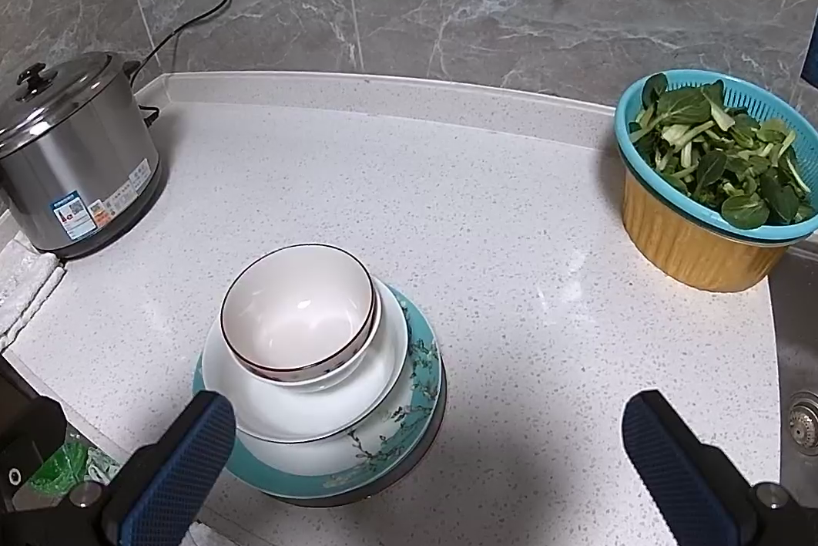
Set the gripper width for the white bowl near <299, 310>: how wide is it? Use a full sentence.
Edge to edge, the white bowl near <299, 310> spans 11.8 cm.

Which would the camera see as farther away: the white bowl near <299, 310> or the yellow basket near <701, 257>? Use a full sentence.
Out of the white bowl near <299, 310> and the yellow basket near <701, 257>, the one further from the camera is the yellow basket.

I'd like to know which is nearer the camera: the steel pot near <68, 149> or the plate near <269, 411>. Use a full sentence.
From the camera's viewpoint, the closer of the steel pot near <68, 149> and the plate near <269, 411> is the plate.

